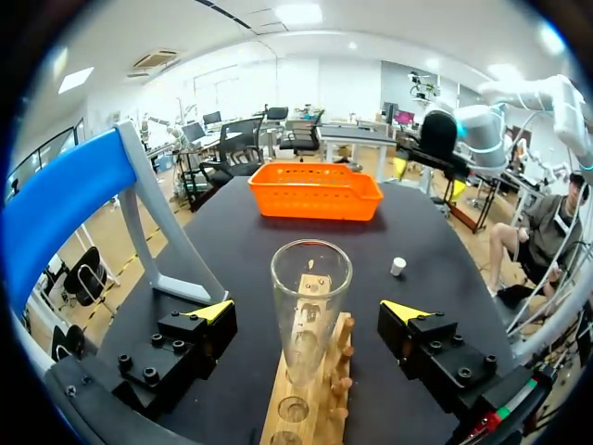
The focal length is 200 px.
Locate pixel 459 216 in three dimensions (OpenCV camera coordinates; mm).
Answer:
(1869, -189, 1861)

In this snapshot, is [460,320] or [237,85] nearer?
[460,320]

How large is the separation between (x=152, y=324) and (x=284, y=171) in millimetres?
480

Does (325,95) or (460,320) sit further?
(325,95)

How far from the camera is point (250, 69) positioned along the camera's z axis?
12.171 ft

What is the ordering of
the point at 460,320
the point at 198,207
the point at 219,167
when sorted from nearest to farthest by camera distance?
1. the point at 460,320
2. the point at 219,167
3. the point at 198,207

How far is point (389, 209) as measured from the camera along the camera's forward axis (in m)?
0.493

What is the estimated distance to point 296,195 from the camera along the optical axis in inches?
15.95

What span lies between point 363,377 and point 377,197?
1.192ft

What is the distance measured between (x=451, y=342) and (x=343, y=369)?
16.5 cm

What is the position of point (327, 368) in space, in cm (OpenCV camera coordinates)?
(2.5, 15.4, 18.2)

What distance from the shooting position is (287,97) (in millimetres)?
4132

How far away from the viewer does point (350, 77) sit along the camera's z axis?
144.25 inches

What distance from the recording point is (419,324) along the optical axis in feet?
0.202

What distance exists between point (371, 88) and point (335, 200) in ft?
16.787

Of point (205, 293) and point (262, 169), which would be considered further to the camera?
point (262, 169)

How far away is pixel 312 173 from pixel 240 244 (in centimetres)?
27.6

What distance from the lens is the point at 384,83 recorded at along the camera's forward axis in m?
3.640

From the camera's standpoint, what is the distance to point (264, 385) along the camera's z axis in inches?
6.96

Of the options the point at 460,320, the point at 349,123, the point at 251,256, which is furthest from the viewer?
the point at 349,123

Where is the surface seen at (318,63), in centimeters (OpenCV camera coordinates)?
(31.1, -414.1, 351.1)

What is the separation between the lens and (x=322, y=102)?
4.134 meters

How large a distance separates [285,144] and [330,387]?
8.450ft
